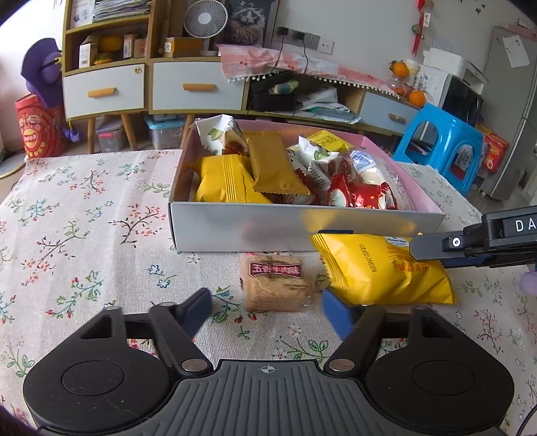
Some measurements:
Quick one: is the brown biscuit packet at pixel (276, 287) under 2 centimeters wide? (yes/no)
No
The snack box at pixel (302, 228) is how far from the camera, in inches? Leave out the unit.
7.2
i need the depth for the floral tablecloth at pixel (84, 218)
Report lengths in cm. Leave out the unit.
18.9
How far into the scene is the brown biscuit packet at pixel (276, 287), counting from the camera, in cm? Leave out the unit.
15.0
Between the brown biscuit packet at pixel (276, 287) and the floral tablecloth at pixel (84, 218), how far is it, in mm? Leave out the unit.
188
